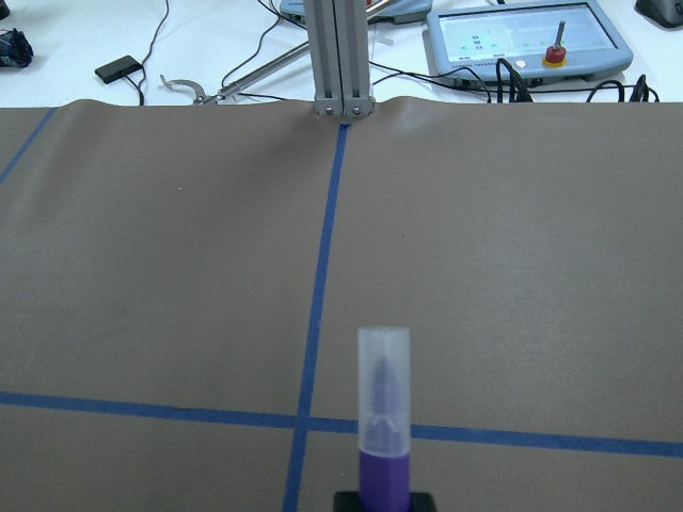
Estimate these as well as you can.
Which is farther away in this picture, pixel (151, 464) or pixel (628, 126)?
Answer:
pixel (628, 126)
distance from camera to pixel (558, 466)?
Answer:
33.2 centimetres
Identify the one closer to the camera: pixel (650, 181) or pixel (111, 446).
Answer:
pixel (111, 446)
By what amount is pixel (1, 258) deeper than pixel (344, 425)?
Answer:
13.4 centimetres
